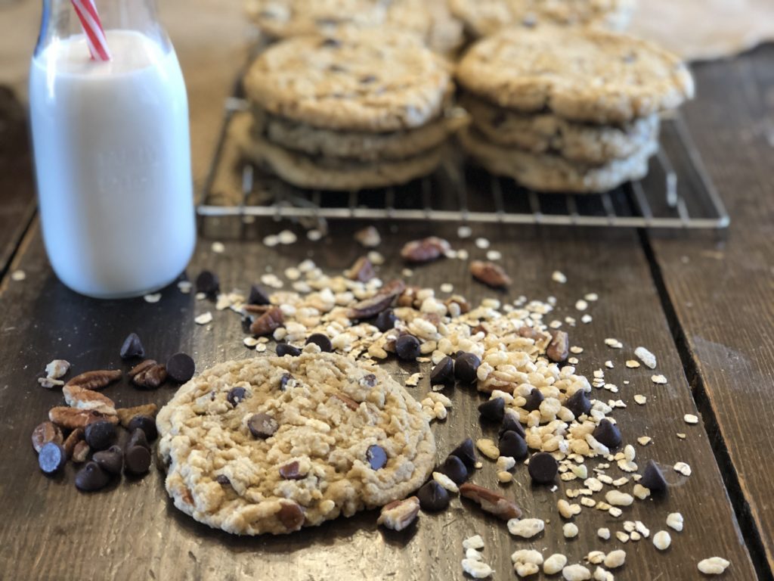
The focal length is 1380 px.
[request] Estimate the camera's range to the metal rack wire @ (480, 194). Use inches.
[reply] It's roughly 25.5 inches from the lens.
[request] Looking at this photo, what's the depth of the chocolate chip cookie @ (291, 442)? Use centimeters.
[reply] Close to 47.5 centimeters.
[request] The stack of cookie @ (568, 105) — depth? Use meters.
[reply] About 0.608 meters from the camera.
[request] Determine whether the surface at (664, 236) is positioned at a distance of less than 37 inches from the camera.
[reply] yes
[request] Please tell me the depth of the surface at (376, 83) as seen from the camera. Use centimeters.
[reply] That's 63.1 centimeters.
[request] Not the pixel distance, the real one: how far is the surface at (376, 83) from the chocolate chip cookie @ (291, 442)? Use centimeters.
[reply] Somewhere around 21.6 centimeters.
